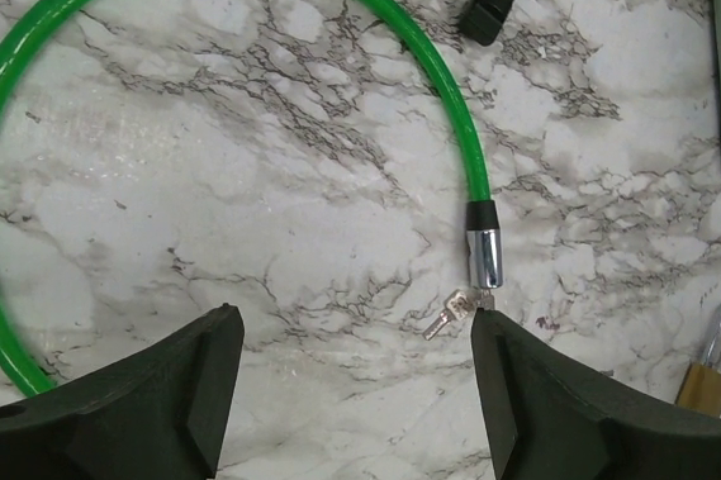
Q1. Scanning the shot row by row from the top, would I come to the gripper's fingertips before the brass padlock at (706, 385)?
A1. Yes.

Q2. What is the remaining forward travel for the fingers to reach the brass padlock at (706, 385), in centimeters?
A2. 12.1 cm from the fingertips.

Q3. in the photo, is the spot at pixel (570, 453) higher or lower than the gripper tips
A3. In the photo, the spot at pixel (570, 453) appears lower than the gripper tips.

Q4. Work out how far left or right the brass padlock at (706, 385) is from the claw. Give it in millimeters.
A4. Something like 310 mm right.

